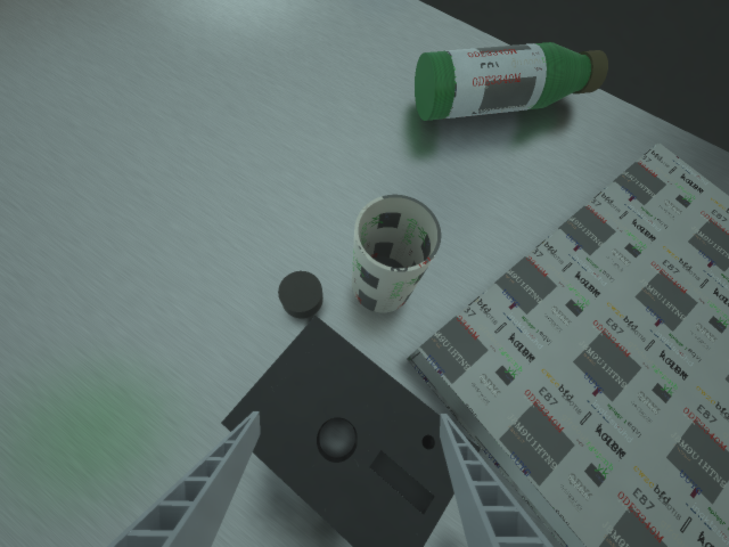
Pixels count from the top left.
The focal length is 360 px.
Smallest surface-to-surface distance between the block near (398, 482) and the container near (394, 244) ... 2.7 cm
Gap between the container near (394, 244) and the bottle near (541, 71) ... 11.3 cm
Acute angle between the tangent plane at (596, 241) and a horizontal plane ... 0 deg
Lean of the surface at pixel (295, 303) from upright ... 89 deg
